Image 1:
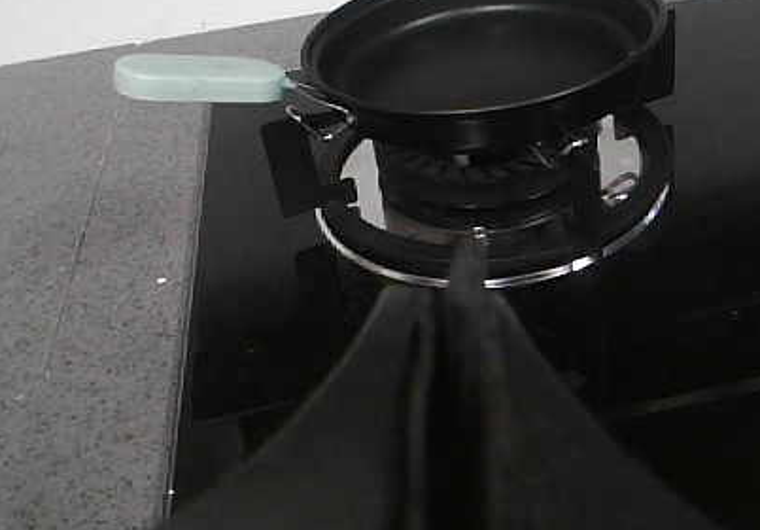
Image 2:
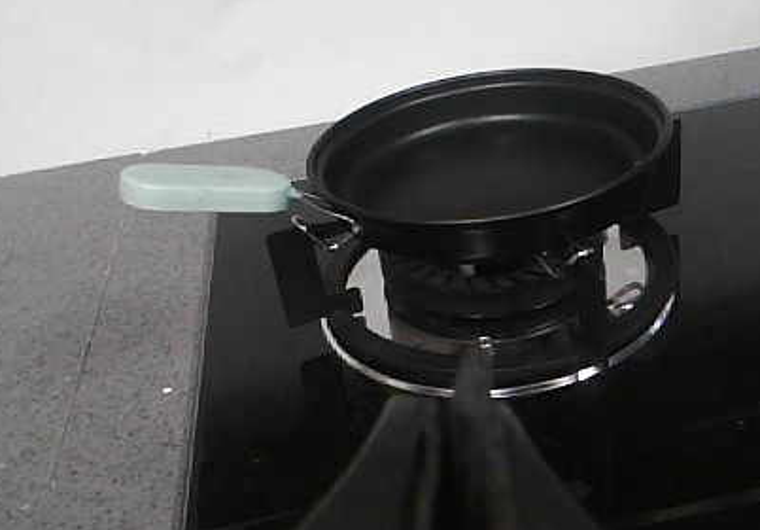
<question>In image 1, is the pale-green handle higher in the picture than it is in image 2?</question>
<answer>Yes.</answer>
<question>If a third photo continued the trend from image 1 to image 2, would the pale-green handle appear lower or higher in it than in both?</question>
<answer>Lower.</answer>
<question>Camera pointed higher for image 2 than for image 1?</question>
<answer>Yes.</answer>
